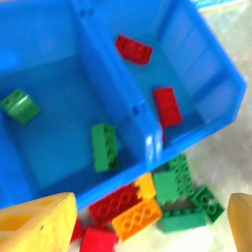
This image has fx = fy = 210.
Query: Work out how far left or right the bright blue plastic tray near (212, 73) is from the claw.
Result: 8.9 cm to the right
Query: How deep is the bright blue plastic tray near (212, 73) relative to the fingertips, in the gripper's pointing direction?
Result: ~23.9 cm
